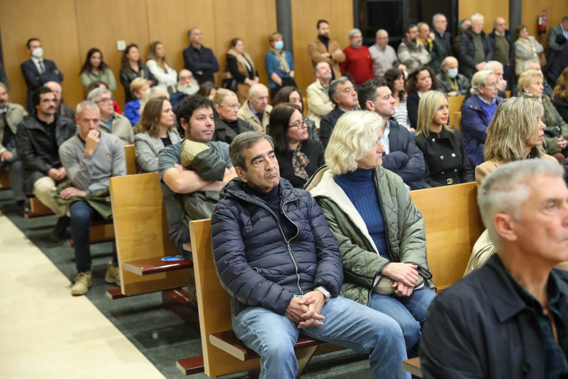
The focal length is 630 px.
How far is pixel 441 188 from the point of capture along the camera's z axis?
293 cm

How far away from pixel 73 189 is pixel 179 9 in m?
6.14

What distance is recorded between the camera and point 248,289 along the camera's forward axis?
2330mm

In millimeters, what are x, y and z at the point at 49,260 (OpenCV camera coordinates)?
(-1749, 532, 4680)

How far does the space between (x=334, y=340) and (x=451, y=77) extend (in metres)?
6.01

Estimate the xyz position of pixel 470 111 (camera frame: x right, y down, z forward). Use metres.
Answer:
(1.50, -0.62, 5.03)

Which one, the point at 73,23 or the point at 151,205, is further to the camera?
the point at 73,23

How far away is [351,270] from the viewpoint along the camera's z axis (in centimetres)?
258

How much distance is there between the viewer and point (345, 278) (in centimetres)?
264

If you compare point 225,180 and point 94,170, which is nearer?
point 225,180

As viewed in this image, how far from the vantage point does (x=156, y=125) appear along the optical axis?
4.33 metres

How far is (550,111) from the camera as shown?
508 cm

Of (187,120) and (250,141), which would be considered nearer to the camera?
(250,141)

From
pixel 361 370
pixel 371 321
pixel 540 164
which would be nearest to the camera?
pixel 540 164

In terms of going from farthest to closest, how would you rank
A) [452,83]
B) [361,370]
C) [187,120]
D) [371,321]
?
[452,83] → [187,120] → [361,370] → [371,321]

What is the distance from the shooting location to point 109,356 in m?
3.14

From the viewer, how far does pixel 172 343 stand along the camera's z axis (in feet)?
10.8

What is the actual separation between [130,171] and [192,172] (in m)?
1.53

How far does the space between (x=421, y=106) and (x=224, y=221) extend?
2.22m

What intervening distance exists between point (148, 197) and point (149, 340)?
31.0 inches

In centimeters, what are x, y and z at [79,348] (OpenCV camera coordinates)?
(-105, 82, 323)

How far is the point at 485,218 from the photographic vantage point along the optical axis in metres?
1.52

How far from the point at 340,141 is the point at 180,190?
94 centimetres
